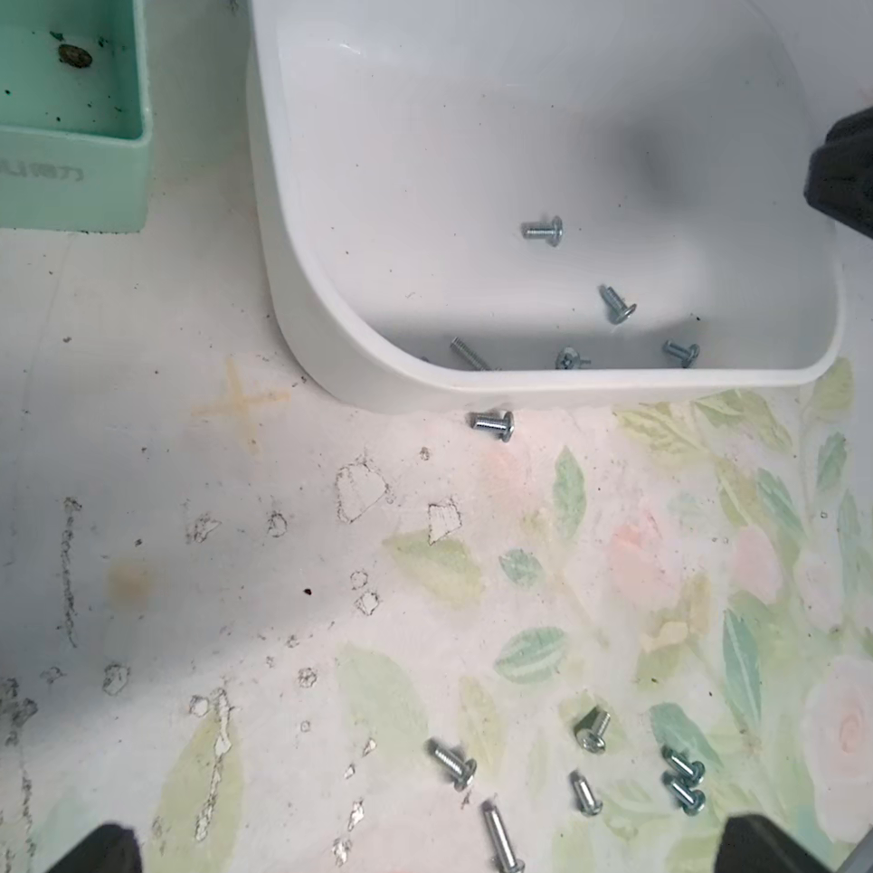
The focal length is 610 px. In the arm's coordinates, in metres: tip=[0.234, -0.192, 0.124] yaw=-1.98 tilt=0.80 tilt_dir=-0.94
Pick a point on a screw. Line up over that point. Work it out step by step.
Screw: at (507, 861)
Where the gripper would land: (267, 712)
Offset right in the image ≈ 0.089 m
Offset up in the image ≈ -0.054 m
Image right, in the arm's axes = (cos(yaw), sin(yaw)) = (cos(-1.98), sin(-1.98)) = (-0.398, -0.917)
Image up, in the arm's axes = (-sin(yaw), cos(yaw)) = (0.917, -0.398)
Move = offset right × image right + offset up × image up = 0.089 × (-0.398, -0.917) + (-0.054) × (0.917, -0.398) = (-0.085, -0.060) m
Goal = tip + move = (0.234, -0.192) + (-0.085, -0.060) = (0.149, -0.252) m
Length of the move = √((-0.085)² + (-0.060)²) = 0.104 m
Lined up before the move (within 0.02 m)? 0.104 ≥ 0.02, so no
